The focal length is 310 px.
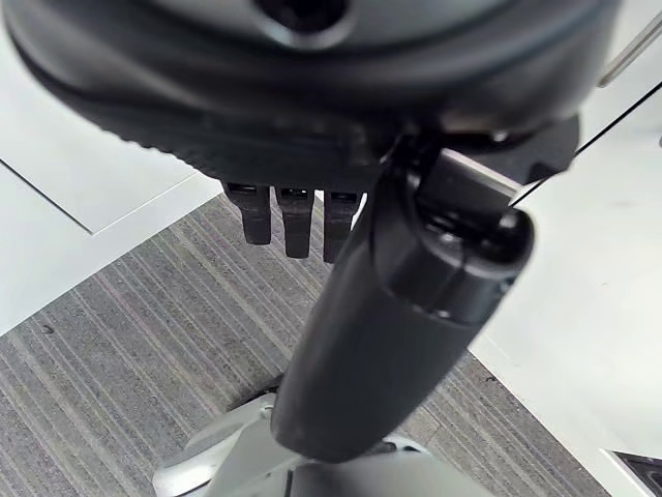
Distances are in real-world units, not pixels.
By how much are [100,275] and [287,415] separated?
2.238 feet

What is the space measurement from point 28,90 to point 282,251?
0.439m

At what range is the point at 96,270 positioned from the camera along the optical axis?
60.7cm

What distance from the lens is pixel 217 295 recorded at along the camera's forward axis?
63.2 cm

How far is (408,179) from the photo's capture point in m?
0.052

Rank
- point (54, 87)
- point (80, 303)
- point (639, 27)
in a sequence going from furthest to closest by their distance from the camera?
point (80, 303)
point (639, 27)
point (54, 87)

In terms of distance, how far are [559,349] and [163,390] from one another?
676 mm

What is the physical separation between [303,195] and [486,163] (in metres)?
0.075

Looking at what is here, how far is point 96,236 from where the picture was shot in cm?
54.9

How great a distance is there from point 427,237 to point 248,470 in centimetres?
15.0

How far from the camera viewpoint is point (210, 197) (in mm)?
692

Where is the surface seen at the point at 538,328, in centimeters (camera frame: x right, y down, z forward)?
(30.9, 10.9, 49.7)

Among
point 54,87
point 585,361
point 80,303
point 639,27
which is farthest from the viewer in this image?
point 80,303

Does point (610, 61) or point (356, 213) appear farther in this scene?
point (610, 61)

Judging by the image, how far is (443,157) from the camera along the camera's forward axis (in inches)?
1.94

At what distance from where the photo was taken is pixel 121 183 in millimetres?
508

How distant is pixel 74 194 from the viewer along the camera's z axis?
46.4 centimetres

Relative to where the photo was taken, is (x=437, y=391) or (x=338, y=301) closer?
(x=338, y=301)

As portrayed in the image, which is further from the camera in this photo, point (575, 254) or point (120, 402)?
point (120, 402)

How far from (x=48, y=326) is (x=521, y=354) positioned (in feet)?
2.869

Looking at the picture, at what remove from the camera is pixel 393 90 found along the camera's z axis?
4.4cm

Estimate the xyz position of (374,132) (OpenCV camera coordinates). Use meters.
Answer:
(0.005, -0.021, 0.050)

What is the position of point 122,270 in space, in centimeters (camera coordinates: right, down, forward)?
(-43.4, 2.1, 61.7)
